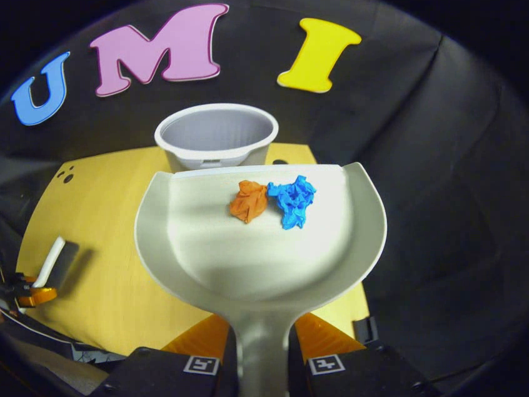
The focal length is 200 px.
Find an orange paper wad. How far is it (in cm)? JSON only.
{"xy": [249, 201], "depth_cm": 17.7}
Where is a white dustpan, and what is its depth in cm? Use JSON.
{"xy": [247, 253], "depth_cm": 16.6}
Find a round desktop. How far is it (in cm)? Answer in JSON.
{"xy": [104, 241], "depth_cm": 37.3}
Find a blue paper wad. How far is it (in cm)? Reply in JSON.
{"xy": [292, 199], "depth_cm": 17.8}
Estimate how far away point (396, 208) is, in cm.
52.4
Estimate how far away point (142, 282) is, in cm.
34.3
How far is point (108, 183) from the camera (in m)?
0.465
